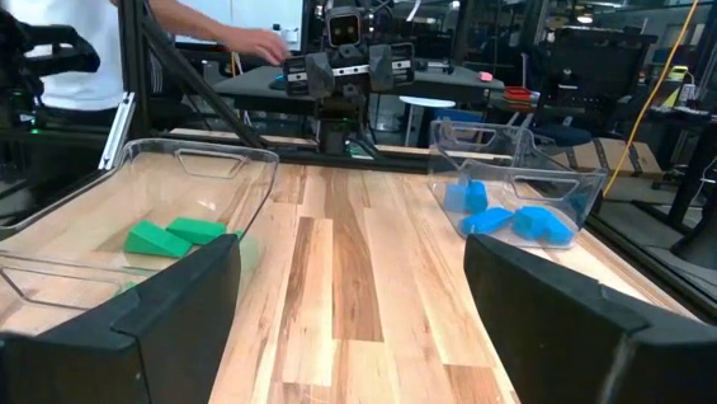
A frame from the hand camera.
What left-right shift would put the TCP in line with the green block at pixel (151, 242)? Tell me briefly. About 186 mm to the left.
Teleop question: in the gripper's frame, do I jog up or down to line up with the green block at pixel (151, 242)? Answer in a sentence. You'd move down.
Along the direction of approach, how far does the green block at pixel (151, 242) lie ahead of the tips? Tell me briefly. 283 mm or so.
